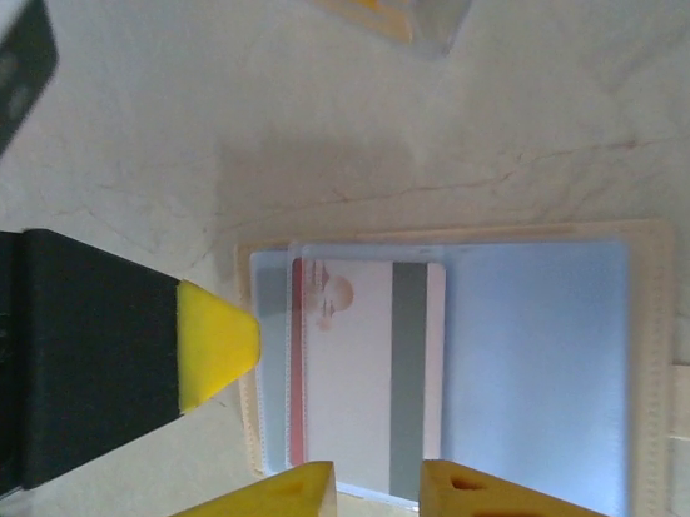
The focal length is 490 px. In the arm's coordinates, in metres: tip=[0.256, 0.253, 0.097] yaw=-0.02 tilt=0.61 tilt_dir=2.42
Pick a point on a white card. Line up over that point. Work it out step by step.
White card: at (350, 376)
Where the gripper would land: (486, 392)
Gap right in the image ≈ -0.051 m
Gap up in the image ≈ 0.001 m
Image right, in the arm's axes = (cos(yaw), sin(yaw)) = (cos(-0.02), sin(-0.02)) = (1.000, -0.020)
Image up, in the arm's axes = (-sin(yaw), cos(yaw)) = (0.020, 1.000)
Move = gap right × image right + gap up × image up = -0.051 × (1.000, -0.020) + 0.001 × (0.020, 1.000) = (-0.051, 0.002) m
Goal = tip + move = (0.256, 0.253) + (-0.051, 0.002) = (0.205, 0.255) m
Distance to move = √((-0.051)² + 0.002²) = 0.051 m
Lined up to begin with (within 0.02 m)? 0.051 ≥ 0.02, so no
